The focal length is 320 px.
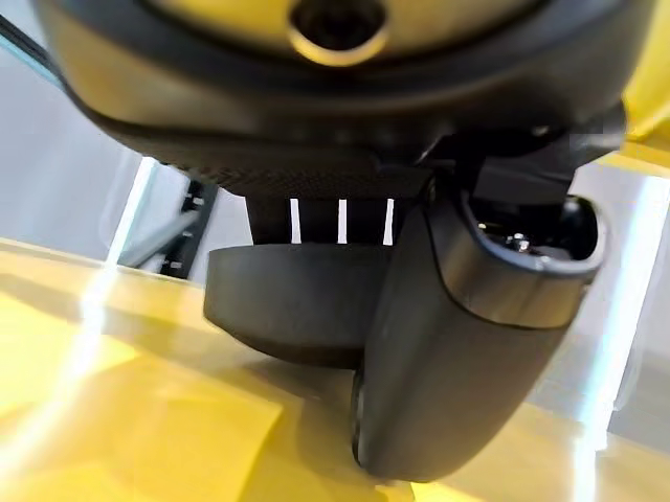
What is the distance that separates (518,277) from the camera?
57mm

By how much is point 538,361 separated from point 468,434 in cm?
2.5

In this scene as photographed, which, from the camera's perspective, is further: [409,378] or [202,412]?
[202,412]

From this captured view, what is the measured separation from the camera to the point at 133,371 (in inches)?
4.89

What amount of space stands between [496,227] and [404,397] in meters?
0.046

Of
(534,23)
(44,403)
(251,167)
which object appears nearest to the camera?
(534,23)

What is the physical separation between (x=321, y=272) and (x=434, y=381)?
51 mm

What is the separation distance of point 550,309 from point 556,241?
1.4 centimetres

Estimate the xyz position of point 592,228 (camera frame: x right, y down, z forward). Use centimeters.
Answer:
(4.8, -0.7, 6.3)

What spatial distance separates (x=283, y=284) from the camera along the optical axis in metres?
0.111

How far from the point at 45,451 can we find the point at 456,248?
10.4 cm

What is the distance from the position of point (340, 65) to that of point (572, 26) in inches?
1.27

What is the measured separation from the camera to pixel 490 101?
0.053 meters

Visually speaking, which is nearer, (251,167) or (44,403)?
(251,167)

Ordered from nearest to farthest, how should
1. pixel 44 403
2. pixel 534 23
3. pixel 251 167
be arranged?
pixel 534 23 → pixel 251 167 → pixel 44 403

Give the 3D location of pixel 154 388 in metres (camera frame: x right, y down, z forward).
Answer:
(-0.072, 0.046, 0.116)

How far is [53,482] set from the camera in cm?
6.6

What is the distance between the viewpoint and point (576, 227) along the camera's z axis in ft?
0.208

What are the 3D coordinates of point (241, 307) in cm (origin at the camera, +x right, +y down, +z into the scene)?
(-4.1, 1.7, 11.9)

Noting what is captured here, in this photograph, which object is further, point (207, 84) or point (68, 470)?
point (68, 470)

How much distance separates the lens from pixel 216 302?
126 millimetres

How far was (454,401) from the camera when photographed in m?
0.073

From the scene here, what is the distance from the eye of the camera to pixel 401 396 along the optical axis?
0.257 ft
